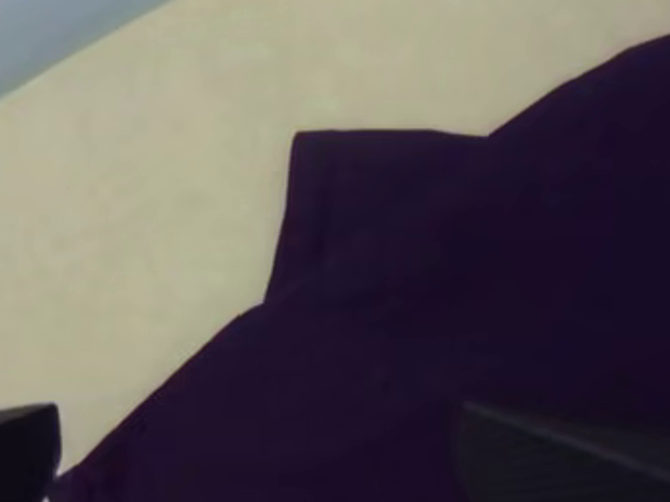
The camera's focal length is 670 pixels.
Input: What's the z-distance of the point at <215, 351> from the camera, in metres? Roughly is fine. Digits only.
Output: 0.29
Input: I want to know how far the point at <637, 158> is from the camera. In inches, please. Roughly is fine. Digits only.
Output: 11
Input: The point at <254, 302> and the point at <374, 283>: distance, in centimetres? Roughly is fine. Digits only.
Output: 6
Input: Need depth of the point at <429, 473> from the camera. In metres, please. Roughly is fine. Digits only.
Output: 0.24
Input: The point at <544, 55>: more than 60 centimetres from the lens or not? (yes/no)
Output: no
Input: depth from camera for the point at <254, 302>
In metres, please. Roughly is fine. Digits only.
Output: 0.31
